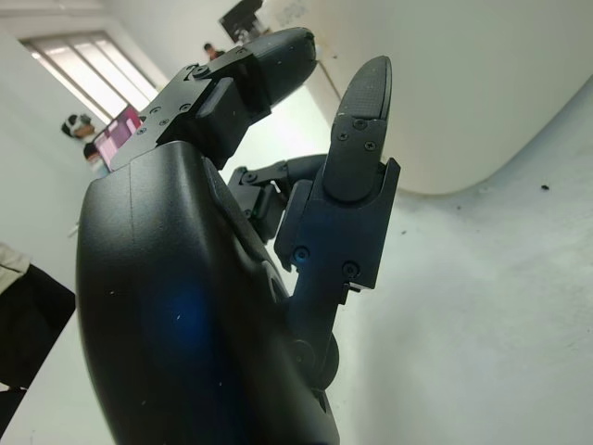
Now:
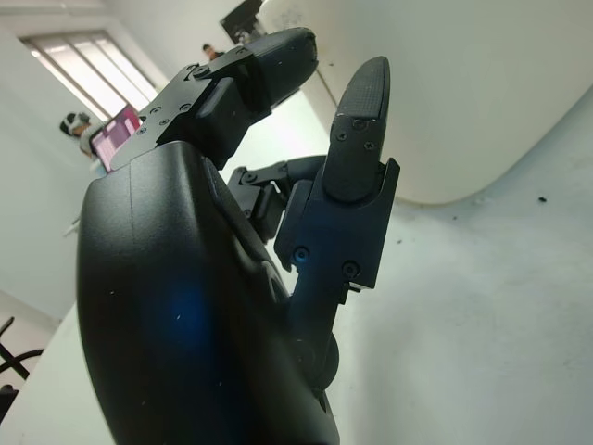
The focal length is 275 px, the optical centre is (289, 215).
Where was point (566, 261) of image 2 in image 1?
[570, 248]
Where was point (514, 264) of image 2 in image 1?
[518, 252]
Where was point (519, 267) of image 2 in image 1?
[522, 255]
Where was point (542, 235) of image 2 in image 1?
[545, 223]
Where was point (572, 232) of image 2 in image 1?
[575, 219]
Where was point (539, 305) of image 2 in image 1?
[543, 292]
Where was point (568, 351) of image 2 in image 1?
[572, 336]
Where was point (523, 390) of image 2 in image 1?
[528, 376]
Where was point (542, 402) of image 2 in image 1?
[547, 387]
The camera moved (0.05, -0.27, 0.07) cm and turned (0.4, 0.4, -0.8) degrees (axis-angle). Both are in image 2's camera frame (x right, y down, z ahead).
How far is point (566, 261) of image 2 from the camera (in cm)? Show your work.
In image 1: (570, 248)
Lens distortion: small
Corrected for the turn = (570, 248) rotated by (-0.4, -0.4, 0.8) degrees = (566, 254)
Shift in y = 254 - 261 = -7 px, too small to triangulate
Estimated depth ≈ 10.0 cm
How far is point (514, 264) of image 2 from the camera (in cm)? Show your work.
In image 1: (518, 252)
Lens distortion: small
Corrected for the turn = (518, 252) rotated by (-0.4, -0.4, 0.8) degrees = (514, 257)
Shift in y = 257 - 264 = -7 px, too small to triangulate
Estimated depth ≈ 11.0 cm
